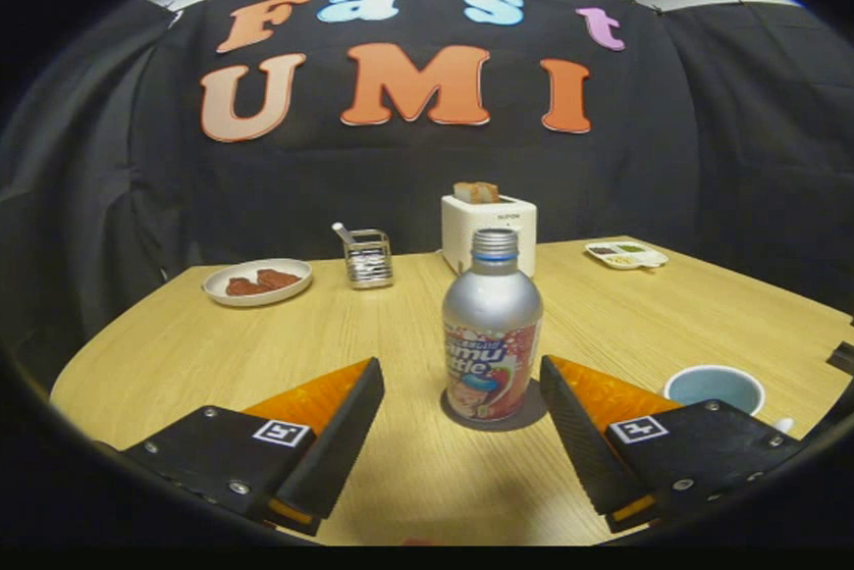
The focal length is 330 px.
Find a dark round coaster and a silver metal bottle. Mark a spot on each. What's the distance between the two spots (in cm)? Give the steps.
Dark round coaster: pixel (495, 420), depth ≈ 22.3 cm
Silver metal bottle: pixel (491, 331), depth ≈ 18.9 cm
Difference across the image ≈ 9.6 cm
Depth difference = 22.3 − 18.9 = 3.4 cm
Straight-line distance = √(difference across the image² + depth difference²) = √(9.6² + 3.4²) = 10.2 cm
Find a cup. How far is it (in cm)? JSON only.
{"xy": [715, 386], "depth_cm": 14.1}
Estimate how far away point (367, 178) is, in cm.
72.2
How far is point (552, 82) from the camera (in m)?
0.68
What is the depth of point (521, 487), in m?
0.15
